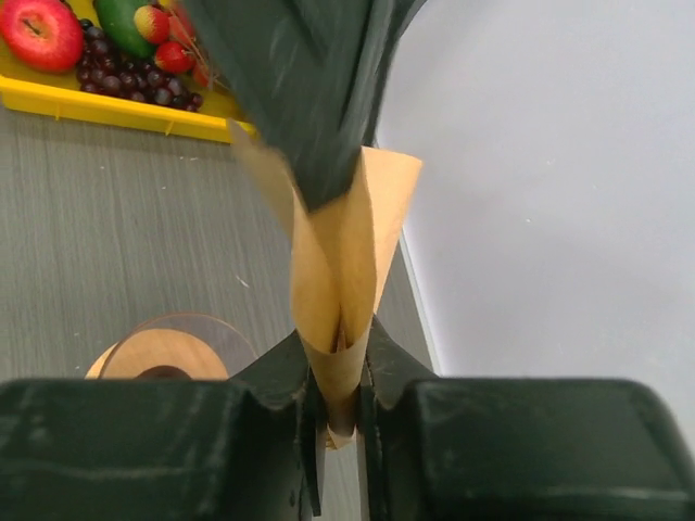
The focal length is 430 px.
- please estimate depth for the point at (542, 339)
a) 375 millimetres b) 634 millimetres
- b)
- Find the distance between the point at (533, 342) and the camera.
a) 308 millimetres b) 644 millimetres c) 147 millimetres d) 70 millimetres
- b)
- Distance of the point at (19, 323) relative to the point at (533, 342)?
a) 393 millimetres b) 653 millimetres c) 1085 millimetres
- b)
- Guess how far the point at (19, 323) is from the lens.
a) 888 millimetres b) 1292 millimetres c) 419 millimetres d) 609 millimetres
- c)
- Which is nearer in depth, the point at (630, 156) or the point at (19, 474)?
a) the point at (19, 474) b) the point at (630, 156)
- a)
